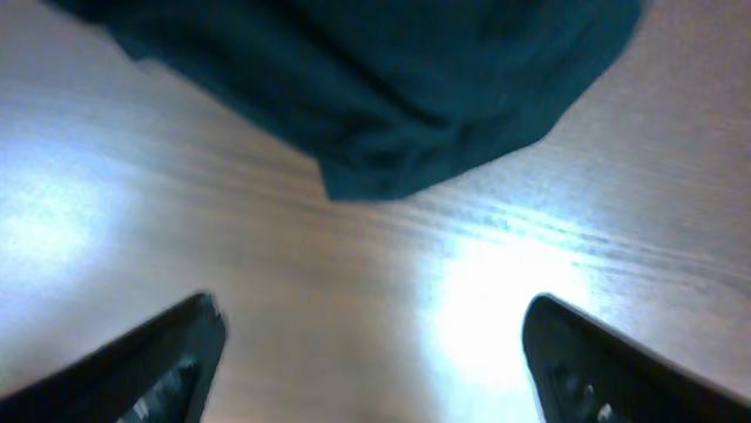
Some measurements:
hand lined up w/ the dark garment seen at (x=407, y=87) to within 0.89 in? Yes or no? No.
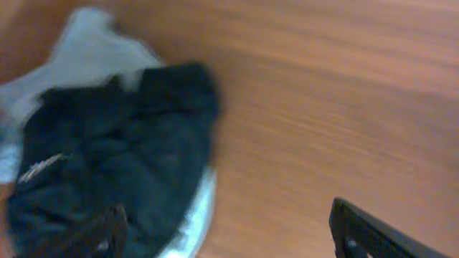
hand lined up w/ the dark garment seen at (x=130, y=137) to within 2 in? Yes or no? No.
